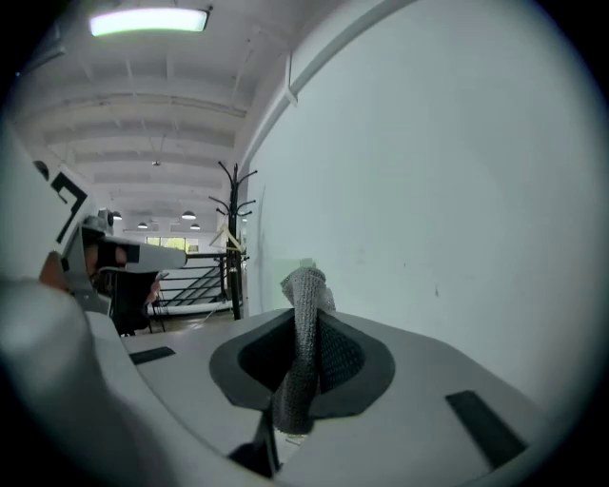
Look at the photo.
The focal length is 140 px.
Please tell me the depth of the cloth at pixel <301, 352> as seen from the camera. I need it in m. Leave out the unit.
0.08

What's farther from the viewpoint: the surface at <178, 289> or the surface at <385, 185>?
surface at <178, 289>

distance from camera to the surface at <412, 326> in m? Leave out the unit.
0.27

